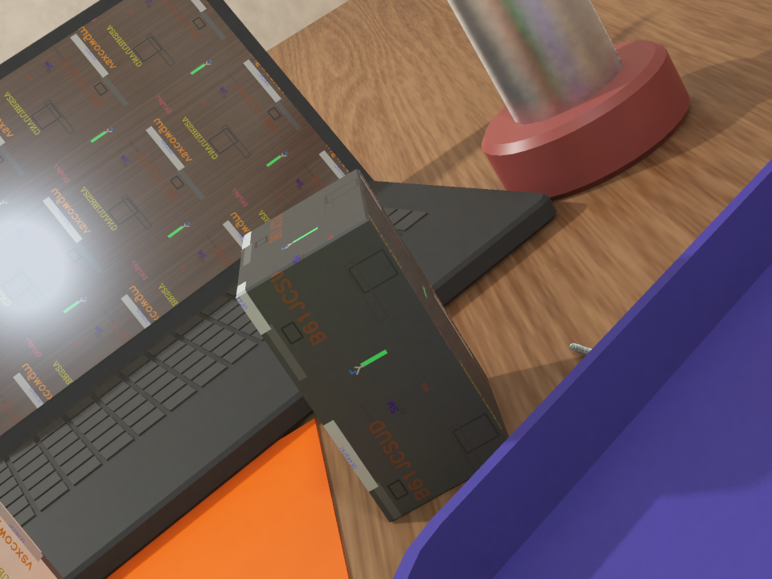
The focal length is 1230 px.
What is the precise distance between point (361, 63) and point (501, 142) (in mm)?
614

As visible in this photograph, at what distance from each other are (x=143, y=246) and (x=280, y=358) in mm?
350

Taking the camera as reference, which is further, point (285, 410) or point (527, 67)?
point (527, 67)

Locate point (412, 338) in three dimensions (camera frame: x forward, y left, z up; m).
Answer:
(0.401, -0.009, -0.016)

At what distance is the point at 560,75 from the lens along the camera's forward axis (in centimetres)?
58.5

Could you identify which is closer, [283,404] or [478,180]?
[283,404]

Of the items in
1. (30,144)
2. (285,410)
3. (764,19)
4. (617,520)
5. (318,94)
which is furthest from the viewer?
(318,94)

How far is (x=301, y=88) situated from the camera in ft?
4.120

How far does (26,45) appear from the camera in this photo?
2.703 m

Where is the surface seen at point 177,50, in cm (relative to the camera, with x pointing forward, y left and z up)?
(76.2, 13.0, 14.9)

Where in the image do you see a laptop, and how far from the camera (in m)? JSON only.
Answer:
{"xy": [154, 263], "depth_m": 0.727}

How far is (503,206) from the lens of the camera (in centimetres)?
59.3

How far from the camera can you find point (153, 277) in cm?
72.5

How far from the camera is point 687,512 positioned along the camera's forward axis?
1.106 ft

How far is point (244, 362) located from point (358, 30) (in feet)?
2.765

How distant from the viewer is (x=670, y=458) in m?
0.363

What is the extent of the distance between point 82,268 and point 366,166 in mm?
224

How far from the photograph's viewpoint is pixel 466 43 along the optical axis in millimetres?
1014
